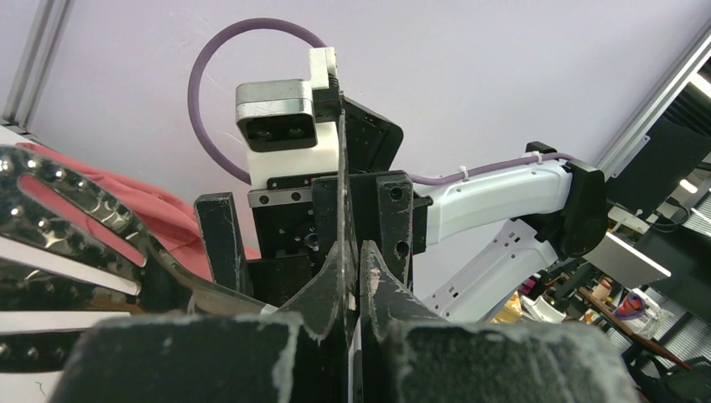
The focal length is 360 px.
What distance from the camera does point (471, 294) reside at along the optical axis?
1.495 ft

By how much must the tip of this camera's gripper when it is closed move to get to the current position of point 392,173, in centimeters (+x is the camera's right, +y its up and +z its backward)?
(2.1, 3.7, -7.5)

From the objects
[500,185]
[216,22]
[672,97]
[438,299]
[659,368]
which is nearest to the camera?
[500,185]

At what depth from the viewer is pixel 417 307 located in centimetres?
8.2

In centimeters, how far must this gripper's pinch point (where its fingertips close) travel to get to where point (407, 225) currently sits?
7.2

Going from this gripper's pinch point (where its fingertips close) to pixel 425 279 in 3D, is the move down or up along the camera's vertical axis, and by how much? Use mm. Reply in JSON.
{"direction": "down", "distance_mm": 152}

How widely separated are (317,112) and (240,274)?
0.332 ft

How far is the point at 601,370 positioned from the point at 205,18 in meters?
0.765

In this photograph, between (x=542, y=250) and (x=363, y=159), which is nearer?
(x=363, y=159)

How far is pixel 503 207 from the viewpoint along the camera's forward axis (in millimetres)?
387

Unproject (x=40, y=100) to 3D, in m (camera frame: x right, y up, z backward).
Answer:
(-0.607, 0.193, -0.678)

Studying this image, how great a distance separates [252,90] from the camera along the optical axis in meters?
0.196

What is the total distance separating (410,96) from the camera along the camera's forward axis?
0.695 meters

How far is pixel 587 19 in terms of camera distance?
664 mm

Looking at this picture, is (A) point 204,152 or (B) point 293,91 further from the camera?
(A) point 204,152

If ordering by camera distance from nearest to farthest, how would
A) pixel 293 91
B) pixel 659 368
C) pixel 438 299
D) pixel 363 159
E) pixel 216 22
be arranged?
pixel 293 91
pixel 363 159
pixel 438 299
pixel 216 22
pixel 659 368

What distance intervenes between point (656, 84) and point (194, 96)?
0.896 meters

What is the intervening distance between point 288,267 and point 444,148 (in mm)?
556

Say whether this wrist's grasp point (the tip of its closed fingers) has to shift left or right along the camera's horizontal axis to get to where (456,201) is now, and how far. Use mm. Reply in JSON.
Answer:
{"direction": "right", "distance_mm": 97}

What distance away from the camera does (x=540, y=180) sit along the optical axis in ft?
1.279

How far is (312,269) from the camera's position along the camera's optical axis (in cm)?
24.1

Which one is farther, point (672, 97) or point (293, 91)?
point (672, 97)

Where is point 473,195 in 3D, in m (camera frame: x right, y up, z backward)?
(0.114, 0.008, -0.369)

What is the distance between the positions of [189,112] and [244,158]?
12.9 centimetres

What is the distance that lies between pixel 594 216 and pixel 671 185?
627 mm

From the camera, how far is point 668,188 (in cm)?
84.4

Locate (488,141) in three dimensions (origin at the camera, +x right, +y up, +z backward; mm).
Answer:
(254, 122, -724)
